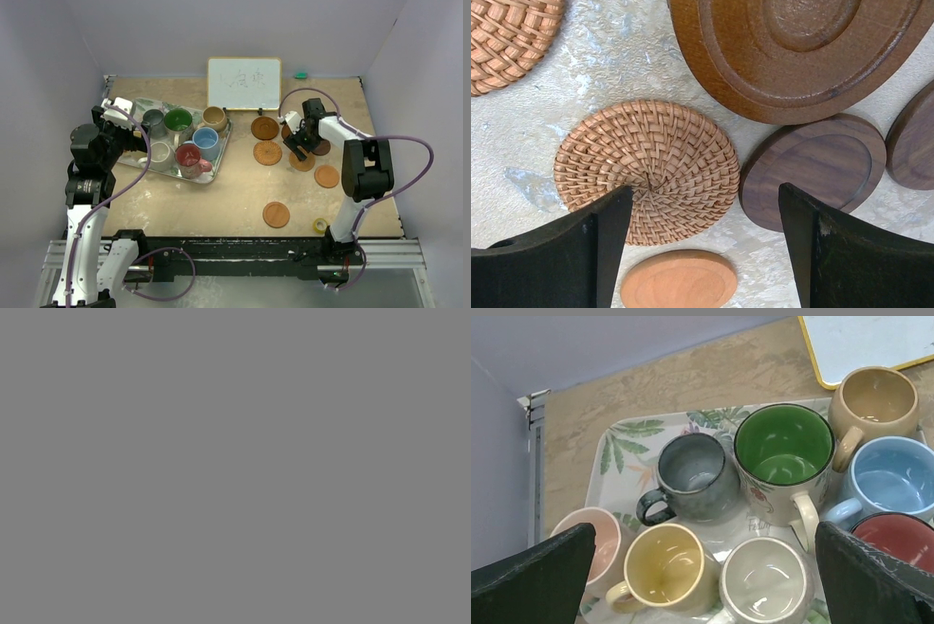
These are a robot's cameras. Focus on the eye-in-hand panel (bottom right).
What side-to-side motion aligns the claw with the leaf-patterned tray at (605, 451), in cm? Something like 16.8 cm to the left.
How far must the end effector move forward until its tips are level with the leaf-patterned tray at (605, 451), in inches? The leaf-patterned tray at (605, 451) is 12.3 in ahead.
